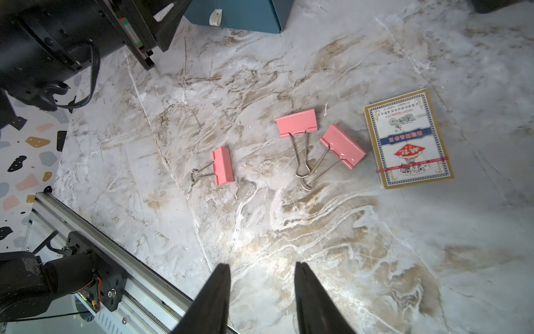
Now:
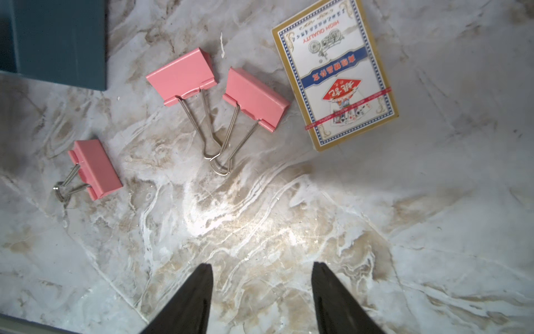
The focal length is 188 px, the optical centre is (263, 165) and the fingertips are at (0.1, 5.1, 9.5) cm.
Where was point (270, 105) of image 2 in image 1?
[353, 151]
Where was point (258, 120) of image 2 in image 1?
[341, 159]
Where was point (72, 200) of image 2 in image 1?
[198, 182]
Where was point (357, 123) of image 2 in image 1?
[419, 176]
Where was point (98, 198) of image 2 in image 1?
[218, 185]
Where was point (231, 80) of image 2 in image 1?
[329, 130]
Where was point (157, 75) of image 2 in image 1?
[283, 119]
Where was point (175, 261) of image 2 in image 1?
[253, 244]
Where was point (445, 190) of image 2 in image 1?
[497, 249]
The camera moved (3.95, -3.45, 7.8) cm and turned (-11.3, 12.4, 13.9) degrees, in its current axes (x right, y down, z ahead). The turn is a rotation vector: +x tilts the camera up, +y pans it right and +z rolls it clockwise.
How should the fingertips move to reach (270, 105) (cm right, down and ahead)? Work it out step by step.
In image 1: (353, 151)
Lens distortion: small
Corrected for the turn = (353, 151) rotated by (11.3, -12.4, -13.9) degrees = (300, 99)
Shift in x = 300 - 270 = 30 px
Pixels from centre = 300 - 263 = 37 px
Depth = (focal length * move right - pixels from centre * move ahead) / shift = (188 * 3.95 - 37 * 7.8) / 30 = (742.6 - 288.6) / 30 = 454 / 30 = 15.1 cm
Right of the camera ~ 0.6 cm
Down from the camera ~ -4.5 cm
Offset = (right, down, depth) - fingertips = (0.6, -4.5, 15.1) - (0.1, 5.1, 9.5) = (0.5, -9.6, 5.6) cm
Would closing now pinch that exact spot? no
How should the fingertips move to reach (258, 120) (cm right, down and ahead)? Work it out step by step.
In image 1: (341, 159)
Lens distortion: small
Corrected for the turn = (341, 159) rotated by (11.3, -12.4, -13.9) degrees = (291, 109)
Shift in x = 291 - 258 = 33 px
Pixels from centre = 291 - 263 = 28 px
Depth = (focal length * move right - pixels from centre * move ahead) / shift = (188 * 3.95 - 28 * 7.8) / 33 = (742.6 - 218.4) / 33 = 524.2 / 33 = 15.9 cm
Right of the camera ~ -0.4 cm
Down from the camera ~ -3.6 cm
Offset = (right, down, depth) - fingertips = (-0.4, -3.6, 15.9) - (0.1, 5.1, 9.5) = (-0.5, -8.7, 6.4) cm
Would closing now pinch that exact spot? no
